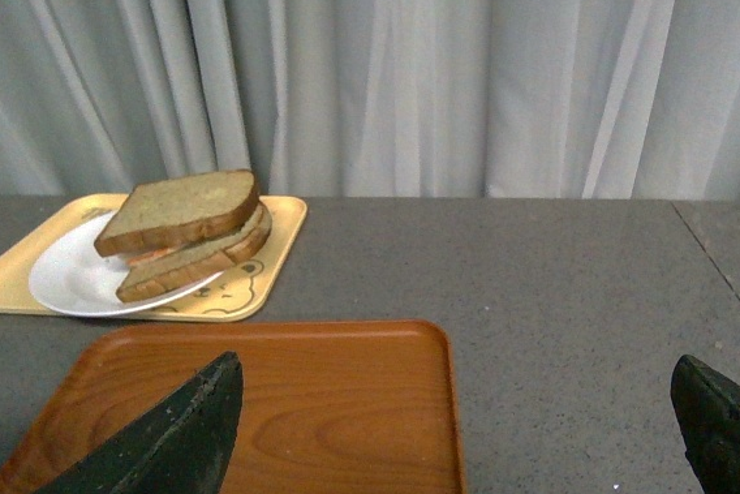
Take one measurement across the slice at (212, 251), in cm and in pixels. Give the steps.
Physical span ≈ 15.1 cm
Opposite edges: (120, 299), (271, 222)
Span in the image = √((271 − 120)² + (299 − 222)²) = 169 px
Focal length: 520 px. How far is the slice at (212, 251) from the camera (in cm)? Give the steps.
Depth = focal length × physical span / span in the image = 520 × 15.1 / 169 = 46.5 cm
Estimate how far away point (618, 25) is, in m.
0.52
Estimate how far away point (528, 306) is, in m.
0.49
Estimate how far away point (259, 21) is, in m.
0.57
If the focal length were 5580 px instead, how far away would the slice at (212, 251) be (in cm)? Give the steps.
Depth = focal length × physical span / span in the image = 5580 × 15.1 / 169 = 498.6 cm
